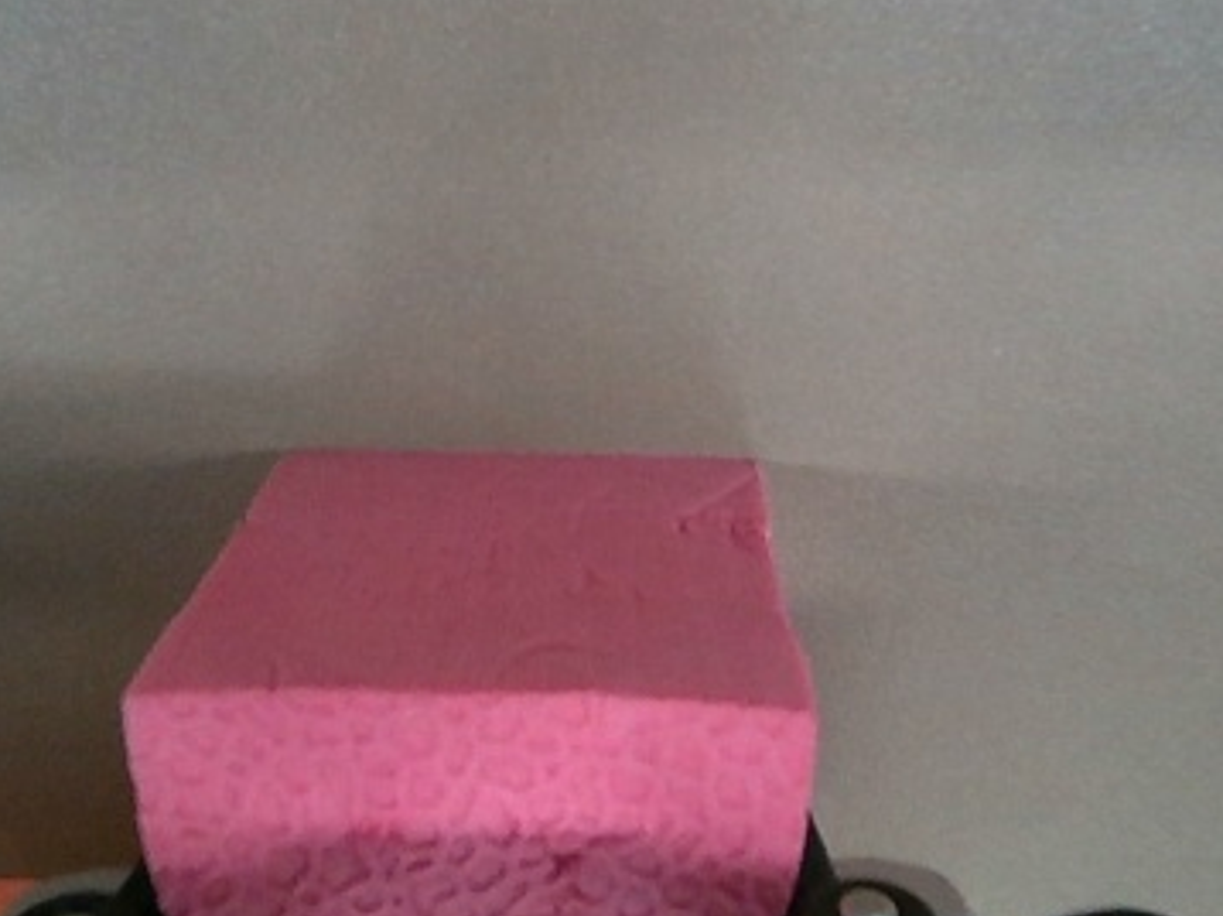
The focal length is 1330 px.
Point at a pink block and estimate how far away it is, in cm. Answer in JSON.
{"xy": [469, 729], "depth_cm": 10.8}
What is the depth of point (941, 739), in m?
0.17
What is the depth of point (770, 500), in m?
0.16
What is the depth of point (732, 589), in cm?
12.7
